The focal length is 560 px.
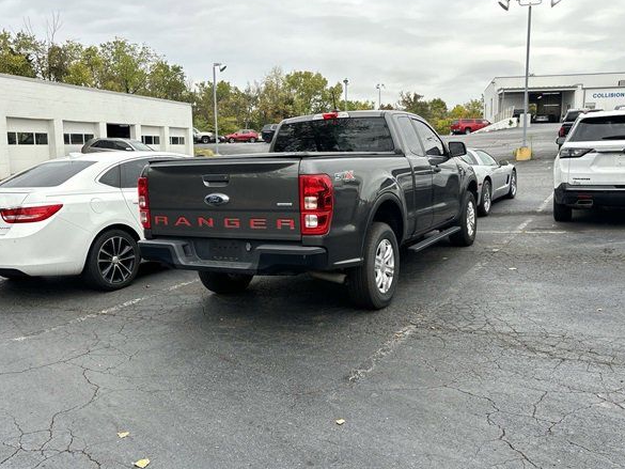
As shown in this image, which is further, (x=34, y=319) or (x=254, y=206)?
(x=34, y=319)

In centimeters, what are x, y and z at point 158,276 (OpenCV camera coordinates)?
(-197, 53, 709)

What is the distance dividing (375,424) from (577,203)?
6839 mm

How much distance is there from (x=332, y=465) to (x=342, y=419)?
0.47 meters

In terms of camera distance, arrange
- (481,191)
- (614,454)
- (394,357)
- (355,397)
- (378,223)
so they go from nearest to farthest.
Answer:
(614,454) < (355,397) < (394,357) < (378,223) < (481,191)

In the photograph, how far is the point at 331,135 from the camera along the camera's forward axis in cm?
631

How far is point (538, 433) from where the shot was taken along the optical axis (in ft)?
10.3

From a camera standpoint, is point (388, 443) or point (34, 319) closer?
point (388, 443)

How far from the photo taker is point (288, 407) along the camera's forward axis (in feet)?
11.5

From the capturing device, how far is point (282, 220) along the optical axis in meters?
4.46

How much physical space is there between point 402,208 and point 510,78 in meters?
61.9

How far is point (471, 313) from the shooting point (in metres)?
5.22

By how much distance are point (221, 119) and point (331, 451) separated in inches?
2790

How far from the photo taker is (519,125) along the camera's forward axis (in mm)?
55652

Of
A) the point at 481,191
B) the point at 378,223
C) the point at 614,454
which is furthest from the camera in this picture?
the point at 481,191

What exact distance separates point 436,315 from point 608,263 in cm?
307

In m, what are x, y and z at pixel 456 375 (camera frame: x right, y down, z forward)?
(1.00, 0.98, 3.89)

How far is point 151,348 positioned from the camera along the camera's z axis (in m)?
4.58

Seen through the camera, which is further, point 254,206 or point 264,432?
point 254,206

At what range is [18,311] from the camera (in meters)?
5.73

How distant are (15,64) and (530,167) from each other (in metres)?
42.2

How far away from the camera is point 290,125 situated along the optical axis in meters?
6.75

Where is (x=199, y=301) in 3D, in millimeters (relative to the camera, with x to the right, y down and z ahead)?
(-1205, 715, 5892)
